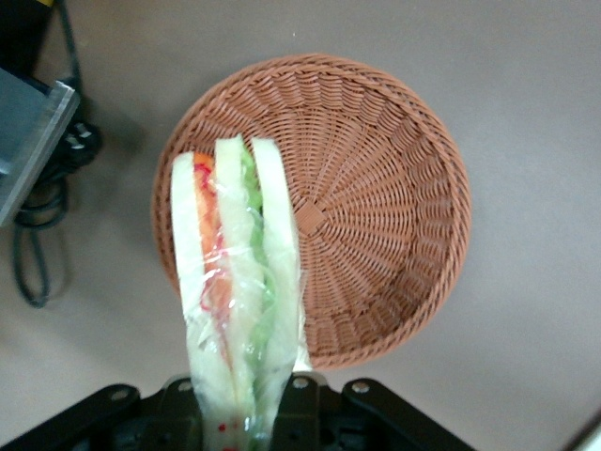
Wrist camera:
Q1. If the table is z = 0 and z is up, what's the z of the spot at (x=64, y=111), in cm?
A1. 7cm

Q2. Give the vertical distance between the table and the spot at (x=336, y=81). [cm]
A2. 5cm

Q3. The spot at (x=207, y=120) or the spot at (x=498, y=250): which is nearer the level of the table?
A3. the spot at (x=498, y=250)

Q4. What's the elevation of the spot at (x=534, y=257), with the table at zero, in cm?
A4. 0cm

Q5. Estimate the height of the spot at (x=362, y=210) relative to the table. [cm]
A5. 2cm

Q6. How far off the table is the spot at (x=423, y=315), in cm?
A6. 6cm

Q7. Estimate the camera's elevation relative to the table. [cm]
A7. 38cm

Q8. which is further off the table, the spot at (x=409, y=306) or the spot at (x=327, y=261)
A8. the spot at (x=409, y=306)

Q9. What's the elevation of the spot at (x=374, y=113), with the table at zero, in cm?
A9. 3cm

